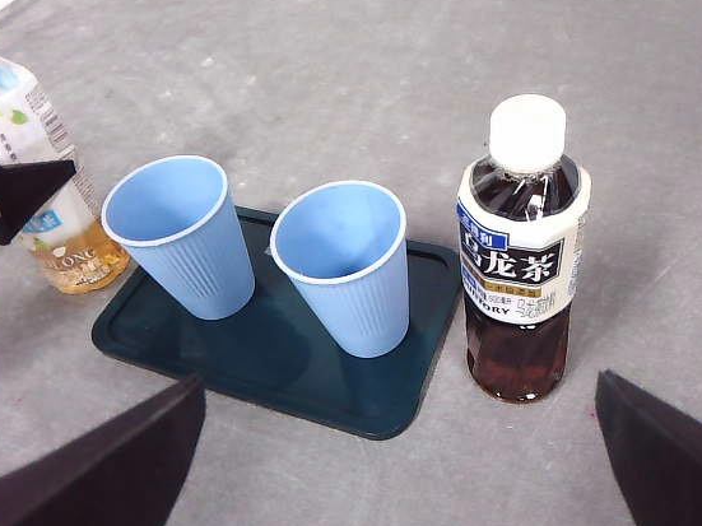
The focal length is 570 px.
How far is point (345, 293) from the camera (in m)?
0.330
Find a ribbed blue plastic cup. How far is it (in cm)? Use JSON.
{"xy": [170, 212], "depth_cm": 41.8}
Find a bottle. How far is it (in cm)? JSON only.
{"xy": [524, 195], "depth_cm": 24.5}
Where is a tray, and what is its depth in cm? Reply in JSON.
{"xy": [269, 357], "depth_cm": 41.5}
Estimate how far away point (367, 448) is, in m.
0.369
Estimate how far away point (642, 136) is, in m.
0.512
